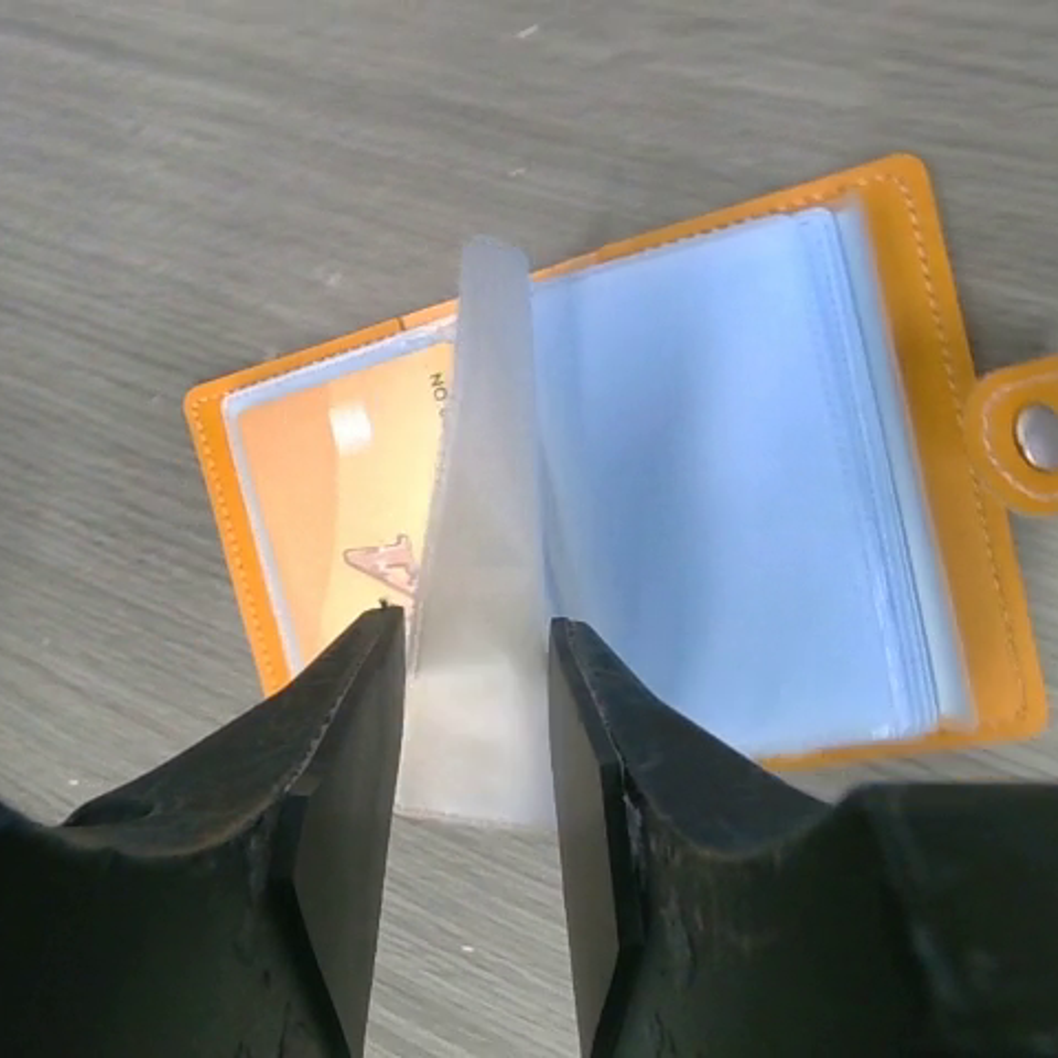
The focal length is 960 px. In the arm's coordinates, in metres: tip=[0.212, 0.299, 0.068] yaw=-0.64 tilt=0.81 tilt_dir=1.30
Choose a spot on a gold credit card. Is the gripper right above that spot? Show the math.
Gold credit card: at (340, 435)
Where the gripper would land: (562, 581)
Offset right in the image ≈ -0.046 m
Offset up in the image ≈ 0.030 m
Image right, in the arm's axes = (cos(yaw), sin(yaw)) = (cos(-0.64), sin(-0.64)) = (0.802, -0.597)
Image up, in the arm's axes = (-sin(yaw), cos(yaw)) = (0.597, 0.802)
Move = offset right × image right + offset up × image up = -0.046 × (0.802, -0.597) + 0.030 × (0.597, 0.802) = (-0.019, 0.052) m
Target = tip + move = (0.212, 0.299) + (-0.019, 0.052) = (0.193, 0.351) m
Length of the move = √((-0.019)² + 0.052²) = 0.055 m
Lined up (within 0.02 m)? 0.055 ≥ 0.02, so no
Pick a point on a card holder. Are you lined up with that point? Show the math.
Card holder: at (787, 472)
Where the gripper would land: (562, 581)
Offset right in the image ≈ 0.045 m
Offset up in the image ≈ 0.025 m
Image right, in the arm's axes = (cos(yaw), sin(yaw)) = (cos(-0.64), sin(-0.64)) = (0.802, -0.597)
Image up, in the arm's axes = (-sin(yaw), cos(yaw)) = (0.597, 0.802)
Move = offset right × image right + offset up × image up = 0.045 × (0.802, -0.597) + 0.025 × (0.597, 0.802) = (0.051, -0.007) m
Target = tip + move = (0.212, 0.299) + (0.051, -0.007) = (0.263, 0.292) m
Length of the move = √(0.051² + (-0.007)²) = 0.051 m
Lined up (within 0.02 m)? 0.051 ≥ 0.02, so no
